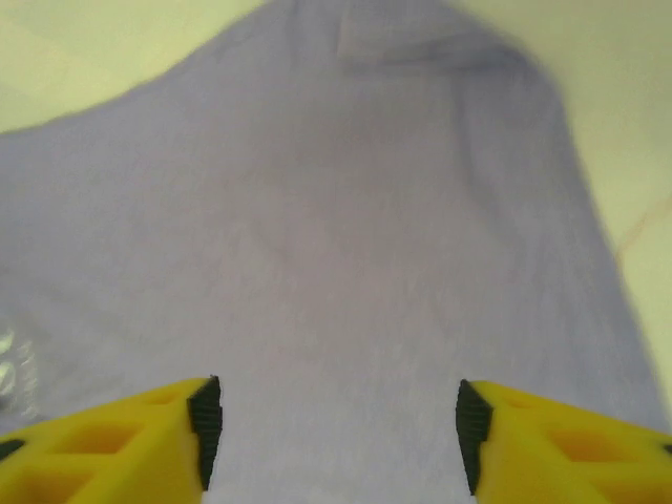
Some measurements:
the spot at pixel 622,215 distance to camera (centimeters): 20
the spot at pixel 330,77 distance to camera (centimeters): 24
the spot at pixel 587,18 distance to camera (centimeters): 20
the spot at pixel 656,231 distance to camera (centimeters): 19
the spot at pixel 20,161 distance to camera (centimeters): 32
the spot at pixel 463,326 distance to camera (centimeters): 22
dist the spot at pixel 587,18 to the spot at pixel 20,161 (centimeters): 39
